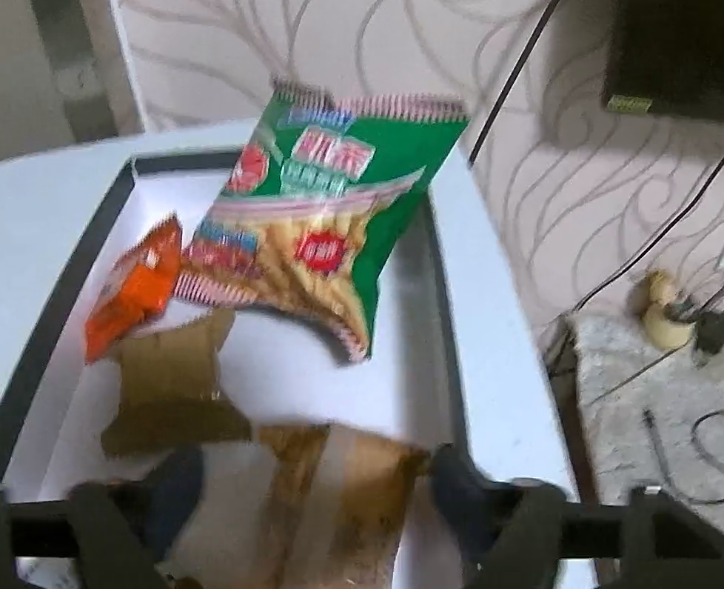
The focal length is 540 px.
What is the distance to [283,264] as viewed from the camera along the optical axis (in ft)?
0.73

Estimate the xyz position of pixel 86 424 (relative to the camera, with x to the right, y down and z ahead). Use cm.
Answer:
(-11.9, 5.6, 21.6)

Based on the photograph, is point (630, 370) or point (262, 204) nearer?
point (262, 204)

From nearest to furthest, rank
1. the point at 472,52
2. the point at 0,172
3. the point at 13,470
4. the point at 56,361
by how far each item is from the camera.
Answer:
the point at 13,470, the point at 56,361, the point at 0,172, the point at 472,52

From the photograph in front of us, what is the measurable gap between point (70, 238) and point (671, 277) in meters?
0.71

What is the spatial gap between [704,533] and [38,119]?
584mm

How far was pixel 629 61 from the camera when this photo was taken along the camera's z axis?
41.0cm

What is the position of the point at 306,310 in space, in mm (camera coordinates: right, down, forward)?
(-23, 6, 232)

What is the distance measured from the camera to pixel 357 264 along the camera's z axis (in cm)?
24.1

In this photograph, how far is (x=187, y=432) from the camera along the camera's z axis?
20.4 cm

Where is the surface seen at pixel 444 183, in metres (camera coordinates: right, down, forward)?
(0.052, -0.069, 0.340)

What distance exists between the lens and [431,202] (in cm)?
25.9

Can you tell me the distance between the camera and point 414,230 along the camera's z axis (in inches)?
10.87

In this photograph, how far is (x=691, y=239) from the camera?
2.110 ft

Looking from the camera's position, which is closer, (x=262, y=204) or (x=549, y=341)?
(x=262, y=204)

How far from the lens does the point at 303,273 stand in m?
0.22

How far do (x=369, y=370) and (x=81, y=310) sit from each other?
0.456 feet

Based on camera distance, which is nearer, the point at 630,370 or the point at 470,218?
the point at 470,218

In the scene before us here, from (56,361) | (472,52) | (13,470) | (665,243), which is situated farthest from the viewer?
(665,243)

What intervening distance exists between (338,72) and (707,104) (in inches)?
14.17

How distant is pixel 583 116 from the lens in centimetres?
53.7

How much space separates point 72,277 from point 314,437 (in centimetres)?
15.0

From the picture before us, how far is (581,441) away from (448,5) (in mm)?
540
